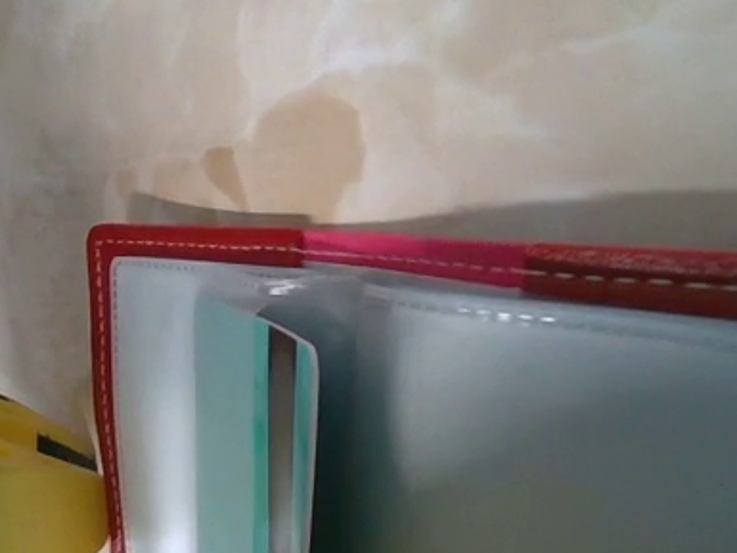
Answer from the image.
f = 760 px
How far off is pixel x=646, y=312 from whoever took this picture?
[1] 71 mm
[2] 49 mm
[1]
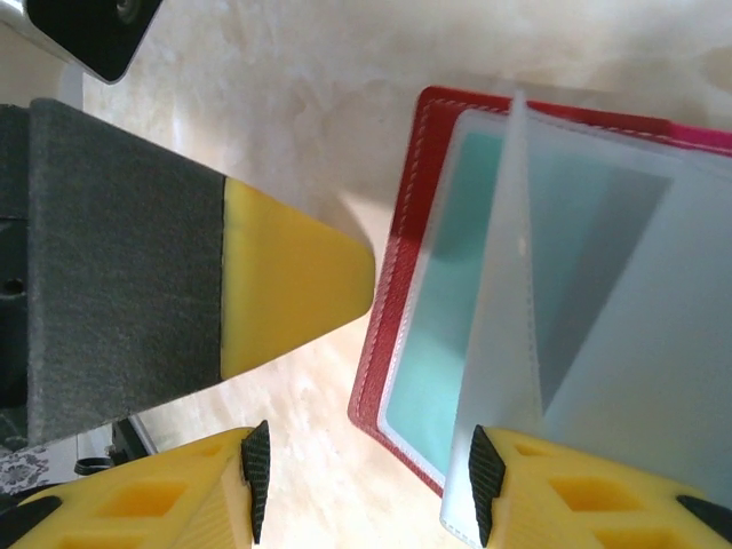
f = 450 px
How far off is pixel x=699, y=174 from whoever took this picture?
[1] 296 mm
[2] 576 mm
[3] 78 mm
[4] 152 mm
[3]
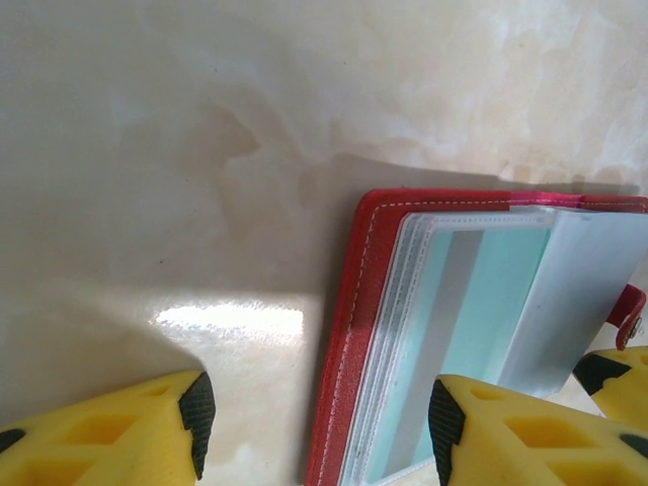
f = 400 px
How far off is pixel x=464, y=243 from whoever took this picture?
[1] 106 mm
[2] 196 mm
[1]
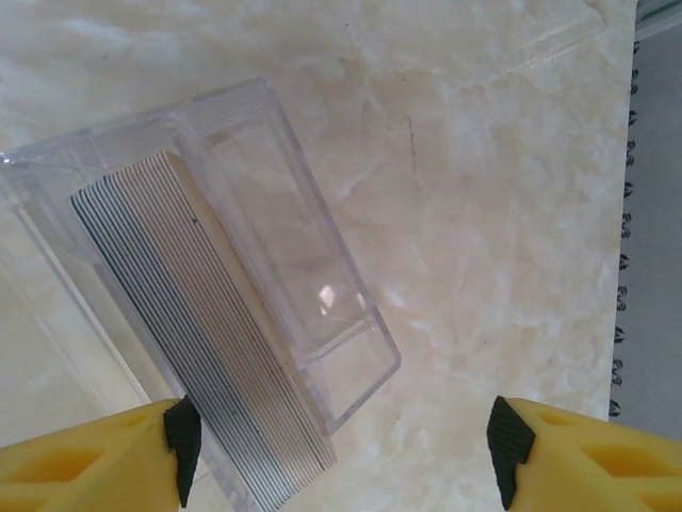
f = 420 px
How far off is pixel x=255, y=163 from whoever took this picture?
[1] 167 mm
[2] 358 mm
[1]
